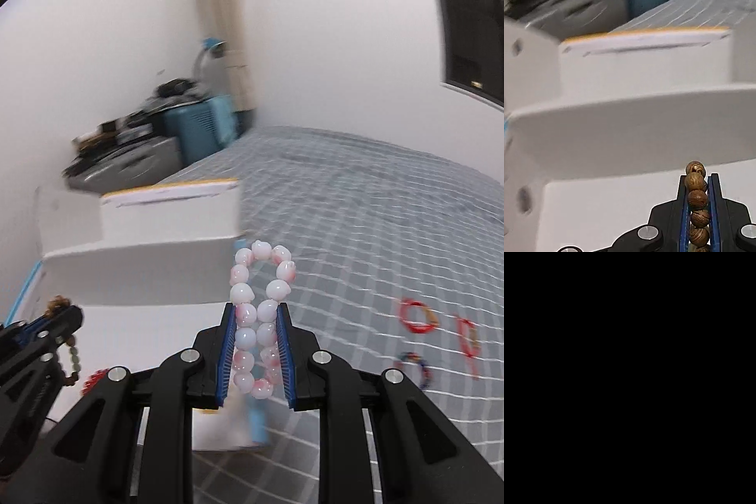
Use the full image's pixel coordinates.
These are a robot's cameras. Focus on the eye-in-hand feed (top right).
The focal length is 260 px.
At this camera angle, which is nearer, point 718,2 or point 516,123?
point 516,123

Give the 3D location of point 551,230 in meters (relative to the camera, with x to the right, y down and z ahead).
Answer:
(-0.106, 0.129, 0.294)

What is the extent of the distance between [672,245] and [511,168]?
0.808 feet

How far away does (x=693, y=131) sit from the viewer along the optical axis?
0.286 m

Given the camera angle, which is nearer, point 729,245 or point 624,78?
point 729,245

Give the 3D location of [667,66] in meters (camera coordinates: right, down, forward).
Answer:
(0.069, -0.113, 0.472)

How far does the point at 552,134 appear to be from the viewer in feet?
0.955

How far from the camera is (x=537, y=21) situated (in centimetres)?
63.3

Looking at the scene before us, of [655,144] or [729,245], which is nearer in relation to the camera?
[729,245]

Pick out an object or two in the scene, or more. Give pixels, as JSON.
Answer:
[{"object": "brown wooden bead bracelet", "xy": [700, 221]}, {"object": "open white box", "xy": [625, 225]}]

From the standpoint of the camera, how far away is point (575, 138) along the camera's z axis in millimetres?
295

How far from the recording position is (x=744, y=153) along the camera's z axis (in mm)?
309

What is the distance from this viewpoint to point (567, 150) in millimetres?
308

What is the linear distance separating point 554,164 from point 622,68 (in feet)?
0.776

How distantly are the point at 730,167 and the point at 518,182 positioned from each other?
270 mm

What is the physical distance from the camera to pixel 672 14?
819 millimetres

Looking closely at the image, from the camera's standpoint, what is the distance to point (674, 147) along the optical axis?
30.3 centimetres

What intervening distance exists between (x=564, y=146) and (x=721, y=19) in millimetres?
689
